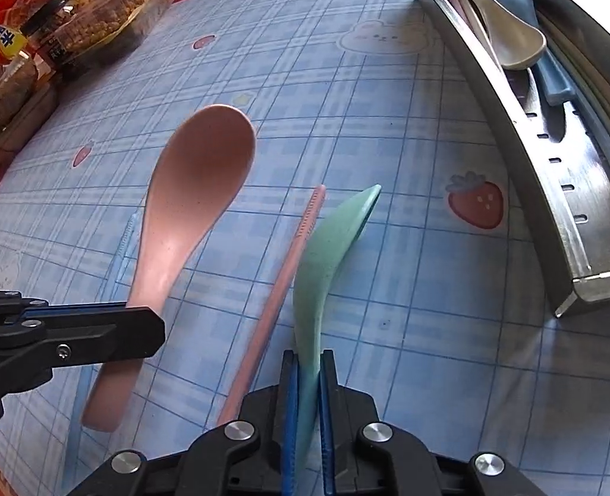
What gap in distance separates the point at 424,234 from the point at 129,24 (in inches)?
17.32

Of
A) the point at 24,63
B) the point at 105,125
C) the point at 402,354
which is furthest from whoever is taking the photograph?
the point at 24,63

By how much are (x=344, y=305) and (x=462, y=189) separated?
2.86 inches

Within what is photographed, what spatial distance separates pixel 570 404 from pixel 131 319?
15.7 centimetres

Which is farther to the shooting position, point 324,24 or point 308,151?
point 324,24

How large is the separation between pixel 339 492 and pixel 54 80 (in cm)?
57.0

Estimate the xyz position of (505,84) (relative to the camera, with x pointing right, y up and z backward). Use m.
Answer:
(0.078, 0.065, -0.117)

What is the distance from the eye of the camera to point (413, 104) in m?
0.183

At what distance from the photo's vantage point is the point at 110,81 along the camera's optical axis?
1.202ft

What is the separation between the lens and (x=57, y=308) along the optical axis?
0.366 ft

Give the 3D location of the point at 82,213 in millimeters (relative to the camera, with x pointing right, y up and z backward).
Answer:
(-168, 28, -241)

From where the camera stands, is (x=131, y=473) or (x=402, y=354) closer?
(x=131, y=473)

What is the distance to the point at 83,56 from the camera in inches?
14.84

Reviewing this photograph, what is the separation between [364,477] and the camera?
2.67 inches

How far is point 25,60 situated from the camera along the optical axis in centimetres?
33.3

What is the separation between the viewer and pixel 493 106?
0.131 m

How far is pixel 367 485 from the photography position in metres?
0.066
